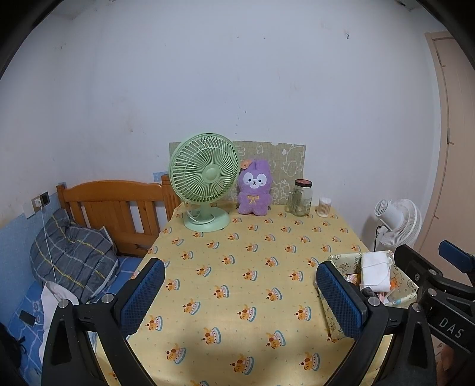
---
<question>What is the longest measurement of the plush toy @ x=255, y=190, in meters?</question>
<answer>0.224 meters, roughly.</answer>
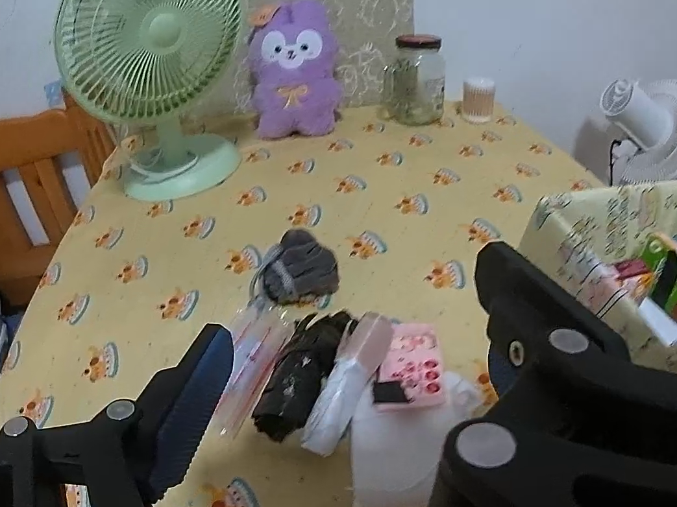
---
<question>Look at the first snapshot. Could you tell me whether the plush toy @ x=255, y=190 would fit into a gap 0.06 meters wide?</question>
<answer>No</answer>
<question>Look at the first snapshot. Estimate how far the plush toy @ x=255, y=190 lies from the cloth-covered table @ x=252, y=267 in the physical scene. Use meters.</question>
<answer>Straight line: 0.331 meters.</answer>
